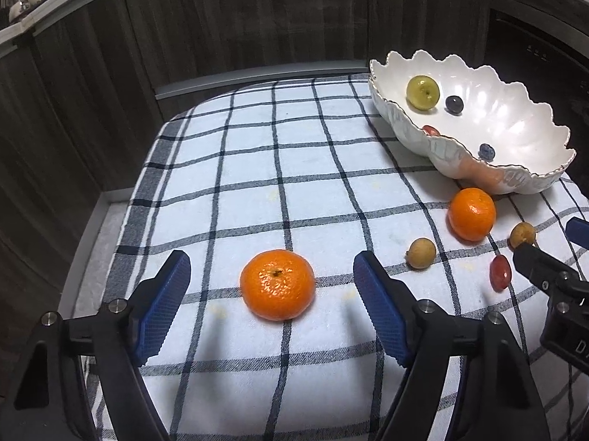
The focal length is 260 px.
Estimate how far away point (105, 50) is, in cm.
53.2
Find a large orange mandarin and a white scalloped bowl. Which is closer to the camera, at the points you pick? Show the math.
Large orange mandarin: at (278, 281), depth ≈ 14.2 cm
White scalloped bowl: at (491, 113), depth ≈ 28.0 cm
Comparison: 14.2 < 28.0
Closer: large orange mandarin
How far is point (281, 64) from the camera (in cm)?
62.5
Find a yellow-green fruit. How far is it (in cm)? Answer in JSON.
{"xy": [422, 88], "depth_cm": 28.2}
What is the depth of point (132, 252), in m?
0.200
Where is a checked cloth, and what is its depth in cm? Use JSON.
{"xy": [296, 165], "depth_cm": 26.2}
